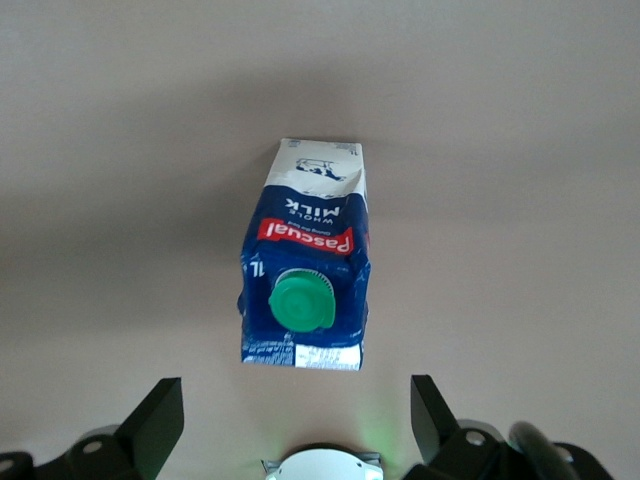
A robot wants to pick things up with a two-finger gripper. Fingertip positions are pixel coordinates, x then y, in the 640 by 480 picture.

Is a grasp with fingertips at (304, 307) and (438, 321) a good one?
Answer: No

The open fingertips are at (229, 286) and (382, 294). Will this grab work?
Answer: Yes

